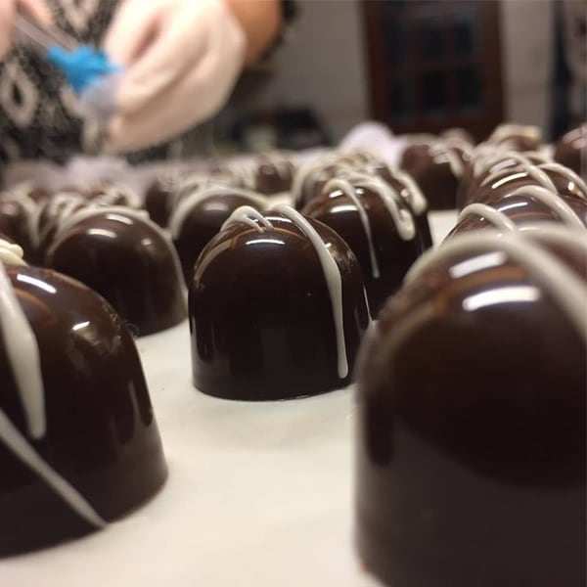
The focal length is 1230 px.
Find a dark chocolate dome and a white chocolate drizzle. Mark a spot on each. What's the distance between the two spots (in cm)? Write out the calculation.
Dark chocolate dome: at (275, 308), depth ≈ 17.9 cm
White chocolate drizzle: at (329, 277), depth ≈ 17.9 cm
Difference in the image plane ≈ 0.9 cm
Depth difference = 17.9 - 17.9 = 0.0 cm
Total distance = sqrt(difference in the image plane^2 + depth difference^2) = sqrt(0.9^2 + 0.0^2) = 0.9 cm
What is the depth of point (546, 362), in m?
0.125
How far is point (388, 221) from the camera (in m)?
0.217
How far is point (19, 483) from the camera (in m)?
0.146
